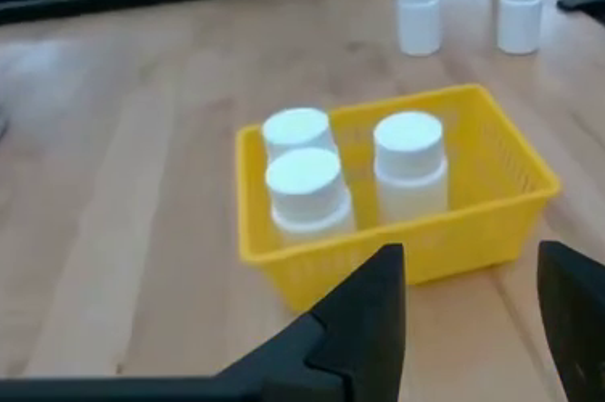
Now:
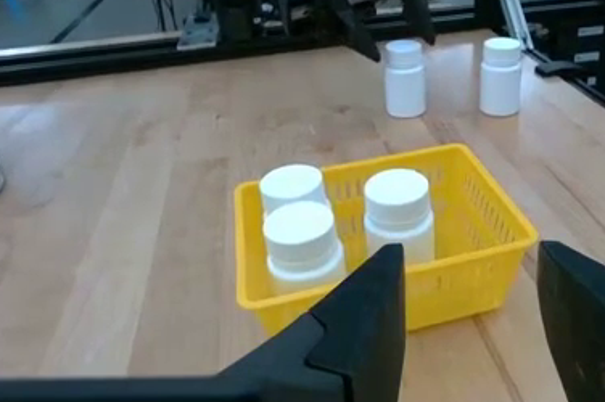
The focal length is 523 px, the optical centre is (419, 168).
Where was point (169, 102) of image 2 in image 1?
[172, 40]
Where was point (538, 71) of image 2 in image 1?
[560, 5]
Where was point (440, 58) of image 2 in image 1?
out of view
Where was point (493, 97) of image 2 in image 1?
[512, 33]
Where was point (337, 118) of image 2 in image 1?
[346, 56]
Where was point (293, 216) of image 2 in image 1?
[297, 163]
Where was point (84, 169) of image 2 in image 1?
[86, 112]
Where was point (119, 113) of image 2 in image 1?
[121, 52]
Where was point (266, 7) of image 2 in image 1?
out of view
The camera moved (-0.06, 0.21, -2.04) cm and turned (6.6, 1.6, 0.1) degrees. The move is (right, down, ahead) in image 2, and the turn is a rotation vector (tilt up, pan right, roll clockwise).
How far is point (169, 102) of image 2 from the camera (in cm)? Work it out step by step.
In image 1: (172, 40)
Lens distortion: small
Corrected for the turn = (172, 40) rotated by (-6.6, -1.6, -0.1) degrees = (159, 102)
Disparity in x = 159 - 169 = -10 px
Pixels from centre = 159 - 419 = -260 px
Depth = (focal length * move right - pixels from centre * move ahead) / disparity = (523 * (-0.06) - (-260) * (-2.04)) / (-10) = (-31.38 - 530.4) / (-10) = -561.78 / (-10) = 56.2 cm
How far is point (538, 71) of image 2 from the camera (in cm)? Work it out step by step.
In image 1: (560, 5)
Lens distortion: small
Corrected for the turn = (560, 5) rotated by (-6.6, -1.6, -0.1) degrees = (540, 70)
Disparity in x = 540 - 538 = 2 px, too small to triangulate
Depth ≈ 61.2 cm
